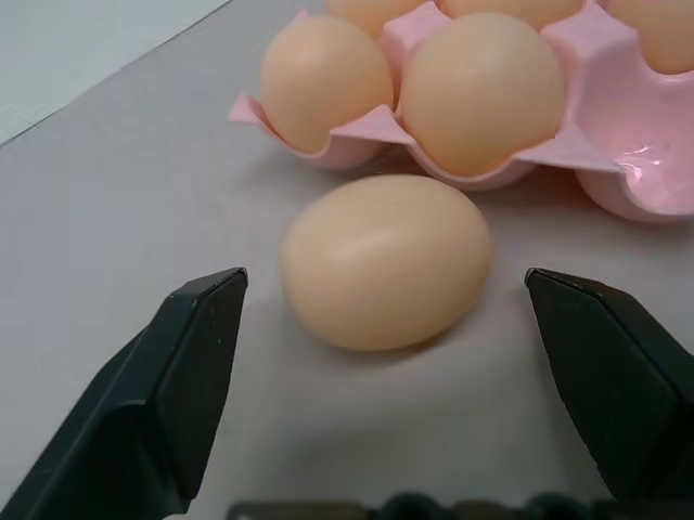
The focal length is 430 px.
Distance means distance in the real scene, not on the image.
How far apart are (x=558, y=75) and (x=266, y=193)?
0.300 ft

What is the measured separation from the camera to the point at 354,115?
0.378 ft

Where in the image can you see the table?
[119, 183]

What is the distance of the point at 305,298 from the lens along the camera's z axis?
0.306ft

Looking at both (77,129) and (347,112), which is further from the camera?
(77,129)

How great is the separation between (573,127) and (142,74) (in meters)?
0.197

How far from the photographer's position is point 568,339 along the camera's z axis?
0.082 metres

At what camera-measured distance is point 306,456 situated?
3.65 inches

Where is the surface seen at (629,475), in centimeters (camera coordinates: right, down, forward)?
(4.4, 3.3, 6.6)

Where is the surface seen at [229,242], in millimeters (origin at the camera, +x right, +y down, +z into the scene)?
(-37, -6, 135)

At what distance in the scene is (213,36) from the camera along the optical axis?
8.54 inches

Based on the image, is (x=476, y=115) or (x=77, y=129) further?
(x=77, y=129)

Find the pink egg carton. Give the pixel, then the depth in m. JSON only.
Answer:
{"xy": [563, 153], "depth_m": 0.096}

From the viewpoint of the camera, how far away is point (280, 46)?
114mm

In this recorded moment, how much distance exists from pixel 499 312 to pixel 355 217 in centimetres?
4.4

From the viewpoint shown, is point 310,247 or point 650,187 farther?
point 650,187

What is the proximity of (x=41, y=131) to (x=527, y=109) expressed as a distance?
209mm

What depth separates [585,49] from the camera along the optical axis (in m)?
0.107

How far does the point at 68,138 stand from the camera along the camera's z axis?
0.615ft
